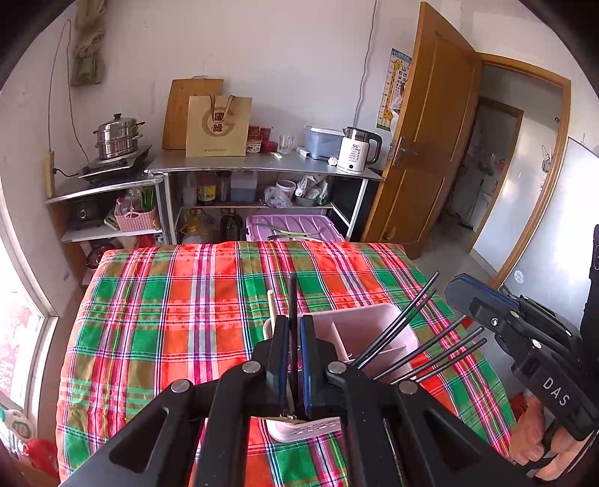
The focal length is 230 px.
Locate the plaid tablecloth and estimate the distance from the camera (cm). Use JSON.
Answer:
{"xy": [179, 299], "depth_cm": 36.0}

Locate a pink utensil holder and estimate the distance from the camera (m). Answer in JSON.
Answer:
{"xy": [369, 330], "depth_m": 0.248}

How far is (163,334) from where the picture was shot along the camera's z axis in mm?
300

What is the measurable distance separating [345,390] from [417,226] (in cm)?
185.6

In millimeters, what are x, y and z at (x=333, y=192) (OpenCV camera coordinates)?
(253, -489, 1548)

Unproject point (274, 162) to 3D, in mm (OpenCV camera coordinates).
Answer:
(-111, -497, 1068)

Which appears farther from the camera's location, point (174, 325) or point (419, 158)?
point (419, 158)

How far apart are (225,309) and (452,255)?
264.9 cm

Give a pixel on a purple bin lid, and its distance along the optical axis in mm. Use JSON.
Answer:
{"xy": [292, 228], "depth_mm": 1336}

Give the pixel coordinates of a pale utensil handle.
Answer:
(271,307)

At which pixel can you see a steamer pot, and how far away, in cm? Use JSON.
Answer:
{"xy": [118, 136], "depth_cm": 73.0}

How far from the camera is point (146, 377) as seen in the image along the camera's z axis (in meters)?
0.238

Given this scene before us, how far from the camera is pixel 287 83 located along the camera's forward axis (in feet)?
3.558

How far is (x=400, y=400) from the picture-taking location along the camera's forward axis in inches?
2.34

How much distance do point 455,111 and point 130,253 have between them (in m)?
1.852

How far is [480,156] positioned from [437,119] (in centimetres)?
256.6

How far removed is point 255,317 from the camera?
36.4cm

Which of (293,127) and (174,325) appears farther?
(293,127)

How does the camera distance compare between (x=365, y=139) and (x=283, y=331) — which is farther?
(x=365, y=139)

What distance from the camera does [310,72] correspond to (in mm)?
1062

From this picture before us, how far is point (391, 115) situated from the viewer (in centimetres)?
136.6

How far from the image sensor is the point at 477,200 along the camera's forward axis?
2.910 metres

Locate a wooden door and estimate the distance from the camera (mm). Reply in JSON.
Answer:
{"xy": [430, 131], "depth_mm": 1069}
